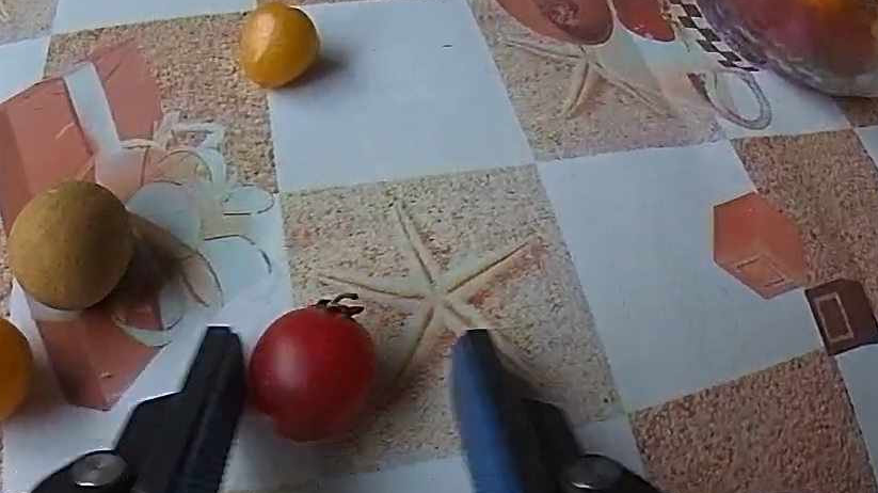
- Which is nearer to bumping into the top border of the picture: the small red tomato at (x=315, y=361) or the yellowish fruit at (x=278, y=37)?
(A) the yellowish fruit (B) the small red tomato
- A
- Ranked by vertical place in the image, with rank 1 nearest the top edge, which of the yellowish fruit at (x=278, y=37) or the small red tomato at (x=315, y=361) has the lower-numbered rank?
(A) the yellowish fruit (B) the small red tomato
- A
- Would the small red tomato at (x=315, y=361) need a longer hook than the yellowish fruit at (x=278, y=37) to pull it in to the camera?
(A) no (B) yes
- A
